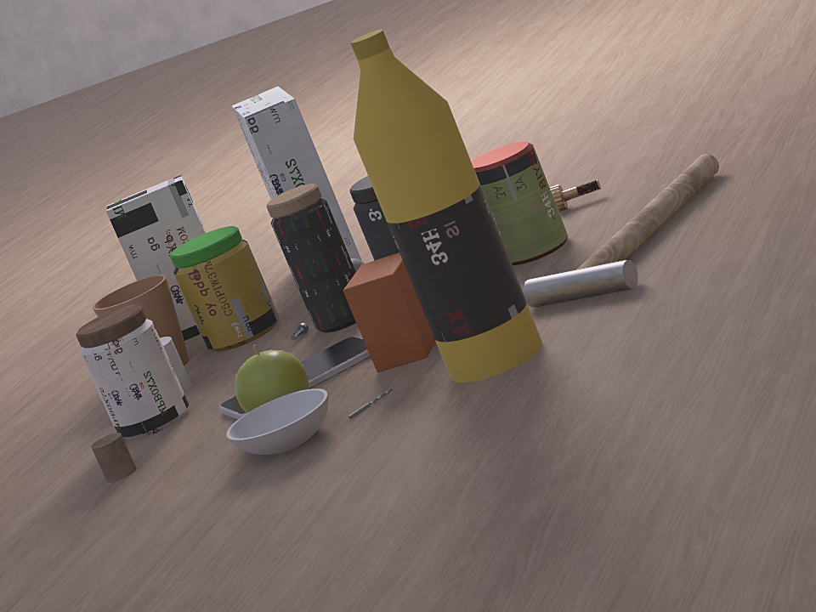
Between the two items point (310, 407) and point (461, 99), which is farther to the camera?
point (461, 99)

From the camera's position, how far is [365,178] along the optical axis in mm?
2095

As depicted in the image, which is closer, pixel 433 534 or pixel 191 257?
pixel 433 534

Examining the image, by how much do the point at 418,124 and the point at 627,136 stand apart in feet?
2.559

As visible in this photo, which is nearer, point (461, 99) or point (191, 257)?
point (191, 257)

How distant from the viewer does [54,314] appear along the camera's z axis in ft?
9.223

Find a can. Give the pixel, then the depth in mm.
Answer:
(520,201), 2094 mm

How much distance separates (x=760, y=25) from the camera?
110.44 inches

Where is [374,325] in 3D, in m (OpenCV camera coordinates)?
(-0.031, 0.019, 1.936)

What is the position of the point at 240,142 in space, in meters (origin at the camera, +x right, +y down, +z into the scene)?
(-0.291, -0.285, 3.602)

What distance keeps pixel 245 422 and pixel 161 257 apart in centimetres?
51.7

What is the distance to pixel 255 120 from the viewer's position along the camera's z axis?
91.07 inches

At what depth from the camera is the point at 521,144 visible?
2119 mm

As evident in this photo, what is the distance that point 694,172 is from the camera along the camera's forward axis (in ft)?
6.922

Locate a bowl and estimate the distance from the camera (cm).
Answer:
(280, 422), 188.3 cm

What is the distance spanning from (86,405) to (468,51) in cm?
149.1

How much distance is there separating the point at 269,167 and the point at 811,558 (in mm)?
1201

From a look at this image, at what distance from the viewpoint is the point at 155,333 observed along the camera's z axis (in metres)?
2.056

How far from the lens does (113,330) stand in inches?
79.59
